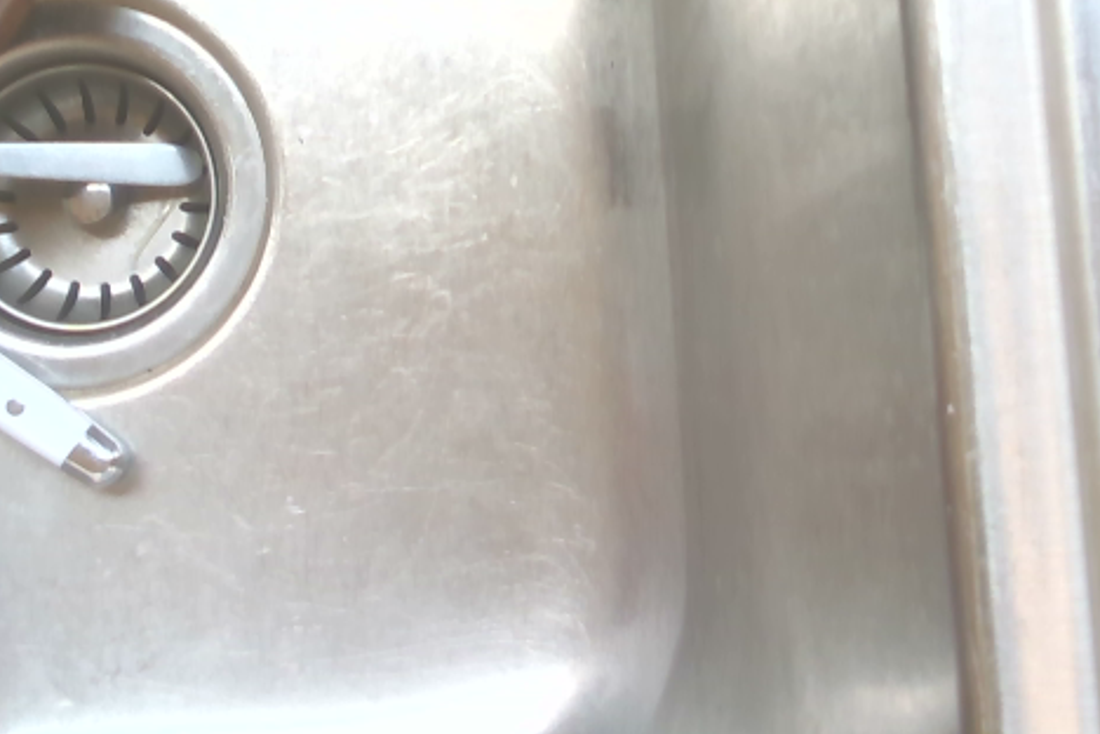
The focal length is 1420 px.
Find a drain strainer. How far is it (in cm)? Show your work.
Position in the image: (88, 257)
Endpoints: (82, 64), (82, 332)
Size in the image = 332 - 64 = 268 px
Physical size ≈ 7.2 cm
Distance from the camera = focal length × physical size / size in the image = 1420 × 7.2 / 268 = 38.1 cm
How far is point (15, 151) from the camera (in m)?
0.379
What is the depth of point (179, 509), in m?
0.374
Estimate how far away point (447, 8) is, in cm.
38.5
